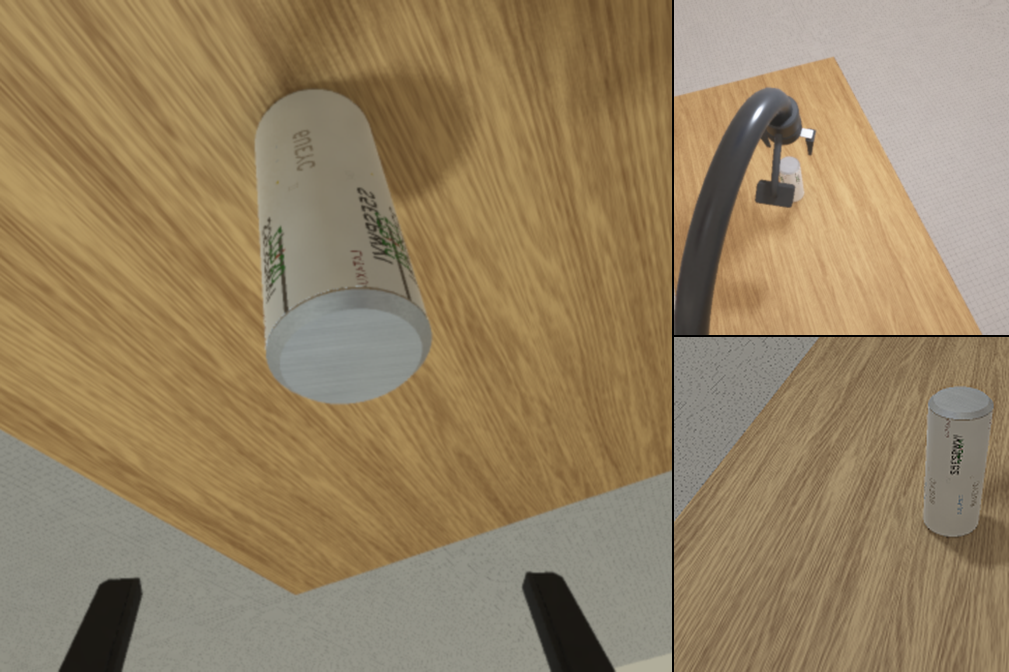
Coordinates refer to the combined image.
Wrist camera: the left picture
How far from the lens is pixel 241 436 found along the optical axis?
1.475ft

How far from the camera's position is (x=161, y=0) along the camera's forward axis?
0.24 meters

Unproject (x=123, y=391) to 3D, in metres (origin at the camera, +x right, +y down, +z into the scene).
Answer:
(-0.134, 0.035, 0.399)

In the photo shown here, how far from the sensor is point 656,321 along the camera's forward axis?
41.0cm

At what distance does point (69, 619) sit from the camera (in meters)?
2.29

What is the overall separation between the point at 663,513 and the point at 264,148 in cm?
245.4

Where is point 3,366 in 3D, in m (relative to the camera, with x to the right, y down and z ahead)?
(-0.194, 0.018, 0.370)

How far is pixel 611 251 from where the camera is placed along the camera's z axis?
0.36 meters

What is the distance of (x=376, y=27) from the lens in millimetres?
253

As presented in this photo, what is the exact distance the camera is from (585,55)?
10.69 inches

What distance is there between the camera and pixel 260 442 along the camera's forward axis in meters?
0.46
